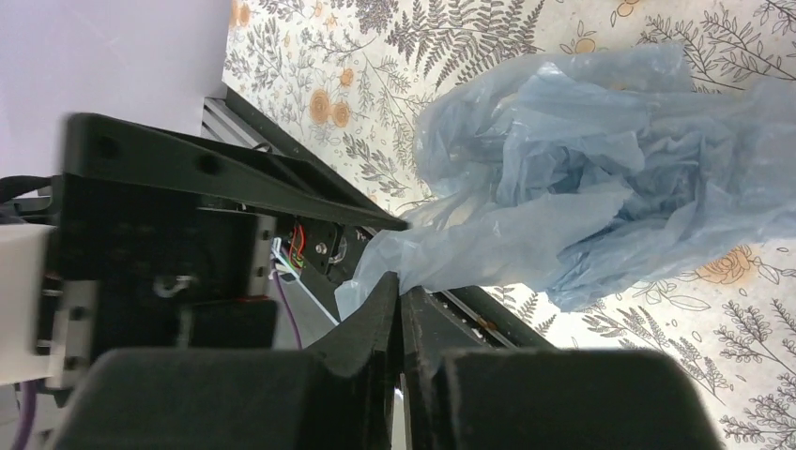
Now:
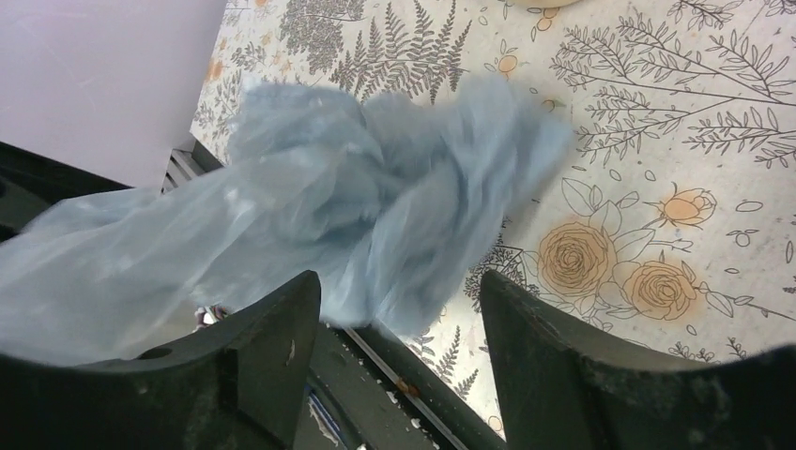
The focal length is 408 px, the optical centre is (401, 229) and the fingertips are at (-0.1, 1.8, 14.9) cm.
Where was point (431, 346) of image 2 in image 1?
[512, 295]
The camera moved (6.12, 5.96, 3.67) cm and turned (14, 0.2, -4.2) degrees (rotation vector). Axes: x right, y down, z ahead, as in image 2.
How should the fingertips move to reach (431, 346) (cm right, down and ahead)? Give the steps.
Same point in image 1: (512, 295)
Lens distortion: small
With the camera's turn undone = (512, 295) rotated by (-14, -0.2, 4.2) degrees = (510, 412)
Disparity in x = 510 − 431 = 79 px
Pixels from centre = 510 − 401 = 109 px
Depth = (focal length × move right − pixels from centre × move ahead) / disparity = (408 × 6.12 − 109 × 3.67) / 79 = (2496.96 − 400.03) / 79 = 2096.93 / 79 = 26.5 cm
Right of the camera = (x − centre x) × depth / focal length = (431 − 401) × 26.5 / 408 = 1.9 cm
Down from the camera = (y − centre y) × depth / focal length = (346 − 229) × 26.5 / 408 = 7.6 cm
Offset = (right, down, depth) − fingertips = (1.9, 7.6, 26.5) − (-0.1, 1.8, 14.9) = (2.0, 5.8, 11.6) cm
Would the fingertips close on that exact spot? no
